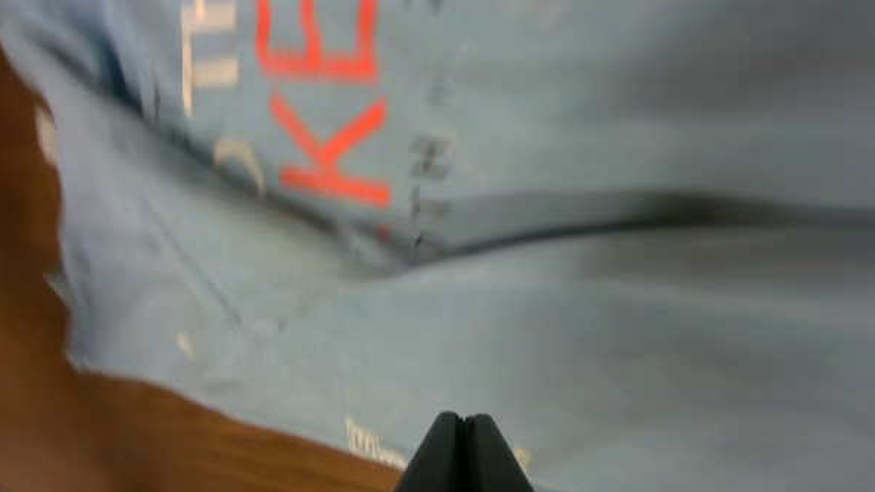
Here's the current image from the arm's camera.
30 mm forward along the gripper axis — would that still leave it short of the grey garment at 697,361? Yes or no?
yes
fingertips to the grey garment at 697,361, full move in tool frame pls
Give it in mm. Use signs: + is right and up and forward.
76, -22, 56
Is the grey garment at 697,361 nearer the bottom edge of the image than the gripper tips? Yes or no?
no
